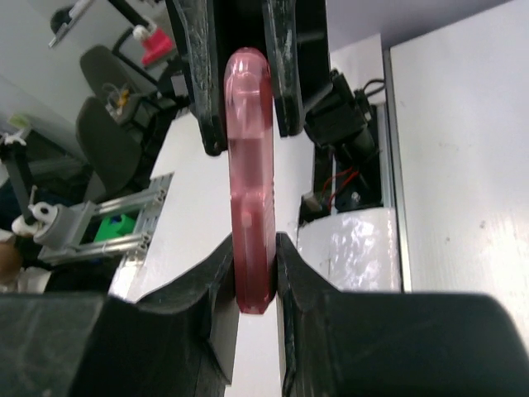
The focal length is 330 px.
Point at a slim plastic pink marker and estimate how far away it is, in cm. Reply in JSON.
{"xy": [246, 78], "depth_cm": 8.8}
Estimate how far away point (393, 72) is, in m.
0.578
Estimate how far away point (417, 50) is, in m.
0.575
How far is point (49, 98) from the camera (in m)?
2.507
